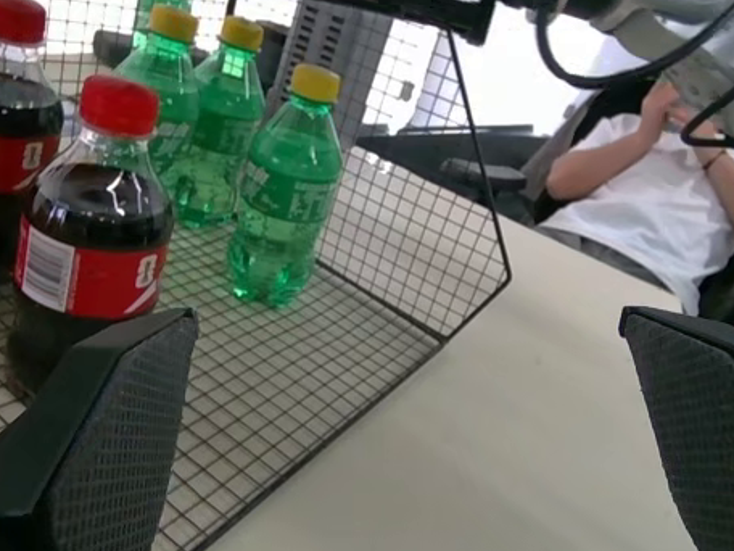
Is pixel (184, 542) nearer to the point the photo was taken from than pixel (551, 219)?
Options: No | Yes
Yes
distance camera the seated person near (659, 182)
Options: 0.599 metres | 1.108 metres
1.108 metres
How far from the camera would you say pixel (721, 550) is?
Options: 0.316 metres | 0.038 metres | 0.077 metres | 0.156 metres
0.077 metres
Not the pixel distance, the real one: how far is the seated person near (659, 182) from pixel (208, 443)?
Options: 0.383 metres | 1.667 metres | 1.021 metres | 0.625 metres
1.021 metres
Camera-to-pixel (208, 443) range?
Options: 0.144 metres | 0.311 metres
0.311 metres
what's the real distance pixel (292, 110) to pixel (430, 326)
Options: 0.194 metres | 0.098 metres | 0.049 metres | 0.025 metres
0.194 metres
